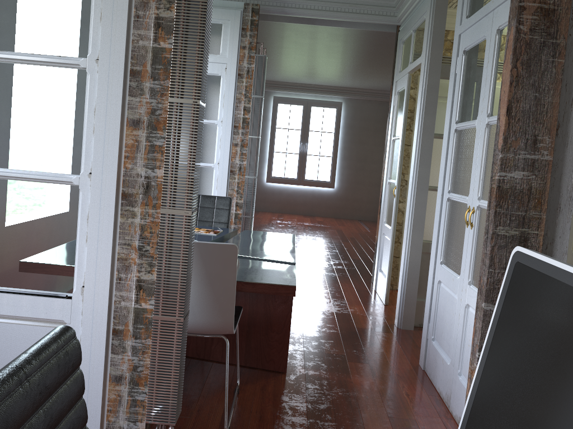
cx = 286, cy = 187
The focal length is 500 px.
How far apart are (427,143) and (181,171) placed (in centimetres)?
265

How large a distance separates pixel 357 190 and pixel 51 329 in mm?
9953

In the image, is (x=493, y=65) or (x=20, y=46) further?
(x=493, y=65)

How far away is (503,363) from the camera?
0.69 meters

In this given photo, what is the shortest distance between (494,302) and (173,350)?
1162 millimetres

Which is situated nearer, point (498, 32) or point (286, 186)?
point (498, 32)

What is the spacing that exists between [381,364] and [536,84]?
2236 millimetres

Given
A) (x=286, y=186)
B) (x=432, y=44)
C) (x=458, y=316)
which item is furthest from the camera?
(x=286, y=186)

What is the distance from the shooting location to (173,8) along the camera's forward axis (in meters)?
1.77

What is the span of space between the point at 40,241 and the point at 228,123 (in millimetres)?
3167

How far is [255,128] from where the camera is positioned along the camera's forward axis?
4863 mm

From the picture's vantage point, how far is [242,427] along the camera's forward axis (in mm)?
2394

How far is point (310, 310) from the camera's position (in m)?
4.32

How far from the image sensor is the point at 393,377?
10.2ft

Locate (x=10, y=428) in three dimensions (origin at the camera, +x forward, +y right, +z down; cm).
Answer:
(58, -33, 29)

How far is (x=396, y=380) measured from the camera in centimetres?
307

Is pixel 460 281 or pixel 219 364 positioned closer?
pixel 460 281

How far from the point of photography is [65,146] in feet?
6.04

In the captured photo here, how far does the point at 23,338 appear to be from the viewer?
1882 millimetres

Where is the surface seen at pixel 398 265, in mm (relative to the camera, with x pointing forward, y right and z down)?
(5306, 1195, 845)

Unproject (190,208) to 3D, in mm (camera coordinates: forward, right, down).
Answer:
(1790, -347, 79)

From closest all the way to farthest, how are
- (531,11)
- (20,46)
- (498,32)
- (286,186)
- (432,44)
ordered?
(531,11)
(20,46)
(498,32)
(432,44)
(286,186)

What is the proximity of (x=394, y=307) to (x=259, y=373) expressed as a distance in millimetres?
2036
